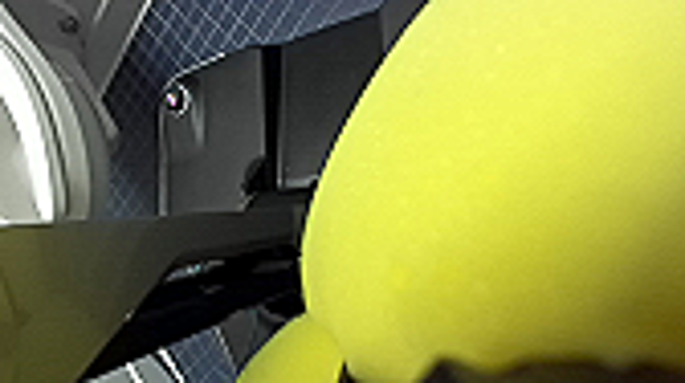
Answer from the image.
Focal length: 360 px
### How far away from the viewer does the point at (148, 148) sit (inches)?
41.9

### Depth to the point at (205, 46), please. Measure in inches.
37.5

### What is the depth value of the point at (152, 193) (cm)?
108.3

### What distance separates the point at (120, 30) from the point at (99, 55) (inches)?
3.6

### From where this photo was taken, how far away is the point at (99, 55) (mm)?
1001

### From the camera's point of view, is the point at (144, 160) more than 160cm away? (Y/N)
N

